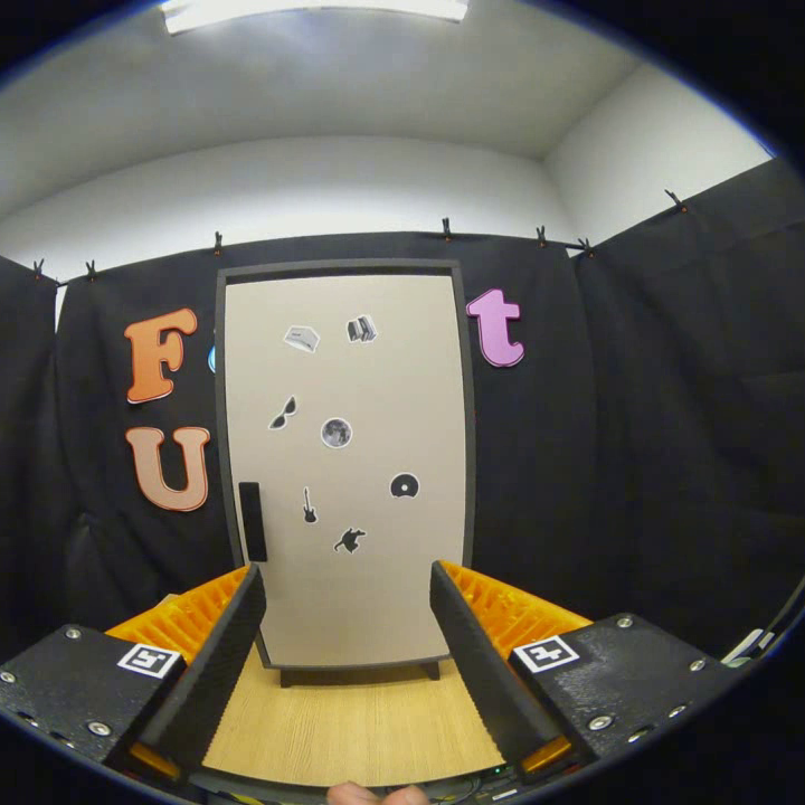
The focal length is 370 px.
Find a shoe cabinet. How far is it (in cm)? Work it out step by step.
Pixel: (348, 470)
Opposite edges: (231, 469), (472, 461)
Apparent size = √((472 − 231)² + (469 − 461)²) = 241 px
Physical size ≈ 36.0 cm
Depth = focal length × physical size ÷ apparent size = 370 × 36.0 ÷ 241 = 55.3 cm
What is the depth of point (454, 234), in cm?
110.0
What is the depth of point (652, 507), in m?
0.845
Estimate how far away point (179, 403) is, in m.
1.022
